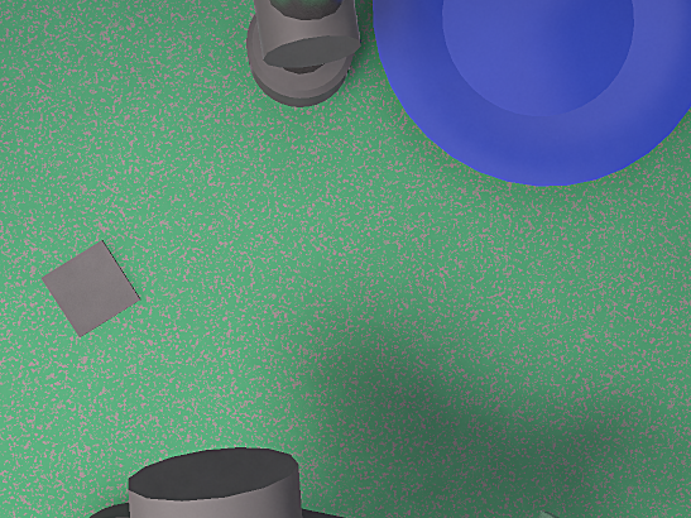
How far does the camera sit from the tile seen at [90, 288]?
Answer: 46.8 cm
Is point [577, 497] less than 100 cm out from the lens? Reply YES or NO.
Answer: YES
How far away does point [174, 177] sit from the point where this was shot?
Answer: 47.6 cm
